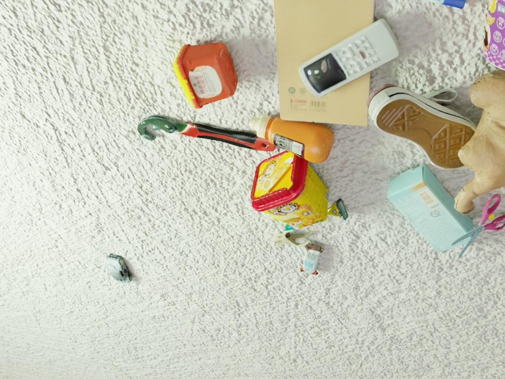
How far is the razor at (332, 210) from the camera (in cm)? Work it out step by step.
Edge pixels: (284, 230), (343, 201)
Physical size across the line of sight ≈ 13.2 cm
Size in the image = √((343 − 284)² + (230 − 201)²) = 66 px
Focal length ≈ 480 px
Distance = focal length × physical size / size in the image = 480 × 13.2 / 66 = 96.0 cm
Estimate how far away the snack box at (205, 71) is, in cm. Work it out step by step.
Edge pixels: (186, 44), (209, 103)
Physical size across the line of sight ≈ 10.2 cm
Size in the image = √((209 − 186)² + (103 − 44)²) = 63 px
Distance = focal length × physical size / size in the image = 480 × 10.2 / 63 = 77.7 cm
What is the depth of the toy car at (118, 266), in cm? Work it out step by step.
Edge pixels: (111, 254), (126, 282)
Physical size across the line of sight ≈ 8.6 cm
Size in the image = √((126 − 111)² + (282 − 254)²) = 32 px
Distance = focal length × physical size / size in the image = 480 × 8.6 / 32 = 129.0 cm
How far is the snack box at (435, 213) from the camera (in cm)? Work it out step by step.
Edge pixels: (401, 173), (461, 245)
Physical size across the line of sight ≈ 17.0 cm
Size in the image = √((461 − 401)² + (245 − 173)²) = 94 px
Distance = focal length × physical size / size in the image = 480 × 17.0 / 94 = 86.8 cm
